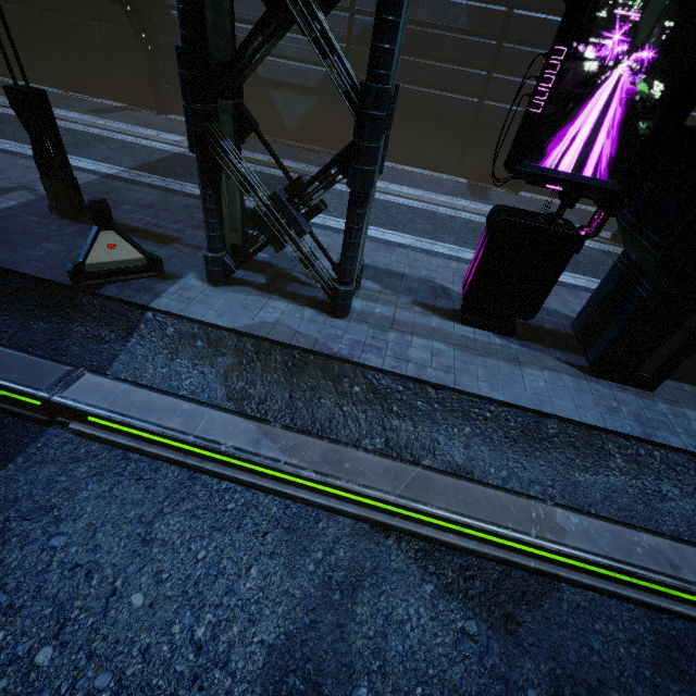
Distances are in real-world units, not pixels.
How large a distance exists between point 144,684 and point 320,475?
2.65m

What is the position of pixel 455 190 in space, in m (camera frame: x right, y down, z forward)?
(4.62, -6.78, 15.01)

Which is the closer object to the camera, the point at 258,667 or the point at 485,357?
the point at 258,667

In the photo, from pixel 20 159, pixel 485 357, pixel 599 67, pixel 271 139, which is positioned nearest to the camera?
pixel 599 67

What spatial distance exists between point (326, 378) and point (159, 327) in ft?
10.5

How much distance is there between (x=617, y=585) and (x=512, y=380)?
3.11 metres

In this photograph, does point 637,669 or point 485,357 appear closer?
point 637,669

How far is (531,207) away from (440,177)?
4255 mm

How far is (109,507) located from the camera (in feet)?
15.4

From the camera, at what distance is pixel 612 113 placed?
4871 millimetres

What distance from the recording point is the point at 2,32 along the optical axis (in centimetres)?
1755

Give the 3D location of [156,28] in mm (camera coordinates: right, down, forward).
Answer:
(-8622, -14338, 15633)

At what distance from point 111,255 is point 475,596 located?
8.19 m

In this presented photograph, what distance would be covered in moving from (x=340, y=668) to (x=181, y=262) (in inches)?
291

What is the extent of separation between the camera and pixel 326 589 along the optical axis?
14.3 ft

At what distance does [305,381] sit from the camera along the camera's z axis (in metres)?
6.13

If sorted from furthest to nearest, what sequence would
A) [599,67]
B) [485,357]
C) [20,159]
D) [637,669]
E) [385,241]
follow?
[20,159]
[385,241]
[485,357]
[599,67]
[637,669]

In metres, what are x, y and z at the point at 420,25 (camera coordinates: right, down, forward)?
(2.91, -12.96, 13.98)

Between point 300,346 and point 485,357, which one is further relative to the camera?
point 485,357

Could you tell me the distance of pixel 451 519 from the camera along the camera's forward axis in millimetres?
4527

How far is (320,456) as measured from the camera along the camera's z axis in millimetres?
4906

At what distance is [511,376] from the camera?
20.5ft

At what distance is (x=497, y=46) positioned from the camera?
14.0 meters
